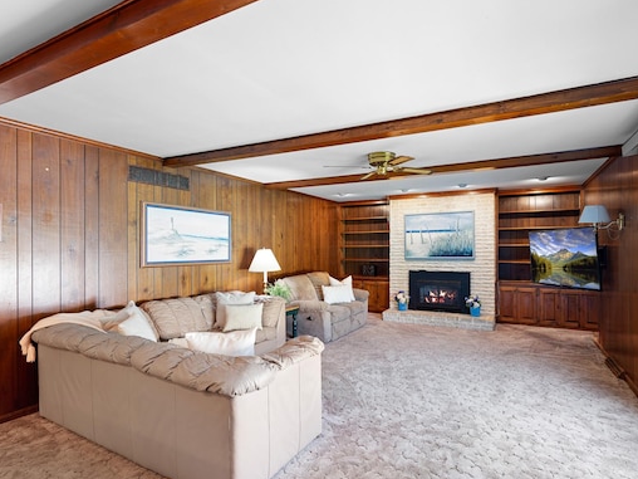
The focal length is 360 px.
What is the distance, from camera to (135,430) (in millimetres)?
2325

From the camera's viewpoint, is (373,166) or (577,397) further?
(373,166)

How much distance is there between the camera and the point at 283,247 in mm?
6400

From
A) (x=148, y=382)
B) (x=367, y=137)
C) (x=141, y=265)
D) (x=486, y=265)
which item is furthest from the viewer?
(x=486, y=265)

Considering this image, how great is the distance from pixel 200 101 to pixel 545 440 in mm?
3457

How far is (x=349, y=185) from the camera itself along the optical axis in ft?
20.1

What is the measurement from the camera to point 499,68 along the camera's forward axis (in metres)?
2.07

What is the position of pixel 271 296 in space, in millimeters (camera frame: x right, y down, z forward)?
(-677, 834, 5336)

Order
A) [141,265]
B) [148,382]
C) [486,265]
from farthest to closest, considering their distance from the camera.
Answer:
1. [486,265]
2. [141,265]
3. [148,382]

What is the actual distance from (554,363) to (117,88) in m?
5.02

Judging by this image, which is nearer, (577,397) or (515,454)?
(515,454)

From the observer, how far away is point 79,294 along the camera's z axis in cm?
353

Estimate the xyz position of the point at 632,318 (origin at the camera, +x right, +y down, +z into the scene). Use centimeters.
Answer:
(301, 76, 328)

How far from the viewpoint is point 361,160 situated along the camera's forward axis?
4296mm

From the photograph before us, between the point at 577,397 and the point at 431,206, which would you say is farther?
the point at 431,206

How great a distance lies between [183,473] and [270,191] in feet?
14.9

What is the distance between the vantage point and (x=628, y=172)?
3.40 metres

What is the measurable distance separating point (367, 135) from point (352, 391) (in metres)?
2.38

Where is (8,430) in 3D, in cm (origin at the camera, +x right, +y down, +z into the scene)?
(-237, 146, 288)

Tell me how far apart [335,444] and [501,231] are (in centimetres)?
556

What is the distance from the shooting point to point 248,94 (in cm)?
252

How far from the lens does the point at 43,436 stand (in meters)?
2.75

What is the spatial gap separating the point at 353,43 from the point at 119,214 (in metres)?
3.13
